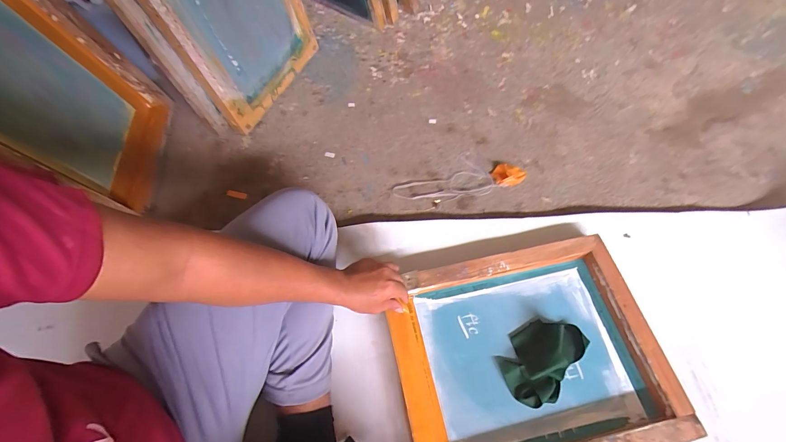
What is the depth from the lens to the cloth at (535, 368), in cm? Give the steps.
Edges: (570, 323), (522, 404)
Physical size across the line of sight ≈ 17.0 cm
Size in pixels = √((570 − 522)² + (404 − 323)²) = 94 px
Focal length ≈ 340 px
Distance from the camera = focal length × physical size ÷ size in pixels = 340 × 17.0 ÷ 94 = 61.5 cm
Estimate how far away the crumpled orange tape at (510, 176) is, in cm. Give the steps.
Edges: (490, 174), (526, 174)
Physical size across the line of sight ≈ 8.7 cm
Size in pixels = 526 − 490 = 36 px
Distance from the camera = focal length × physical size ÷ size in pixels = 340 × 8.7 ÷ 36 = 82.2 cm
